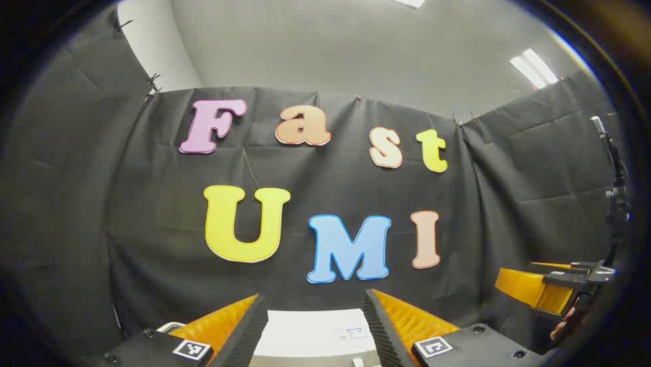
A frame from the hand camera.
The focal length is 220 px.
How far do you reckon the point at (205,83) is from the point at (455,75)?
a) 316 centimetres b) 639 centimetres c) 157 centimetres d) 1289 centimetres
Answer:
a
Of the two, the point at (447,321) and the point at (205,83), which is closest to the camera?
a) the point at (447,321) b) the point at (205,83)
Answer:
a
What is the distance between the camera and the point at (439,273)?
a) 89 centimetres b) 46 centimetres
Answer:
a
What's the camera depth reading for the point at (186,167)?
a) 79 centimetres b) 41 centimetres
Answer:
a
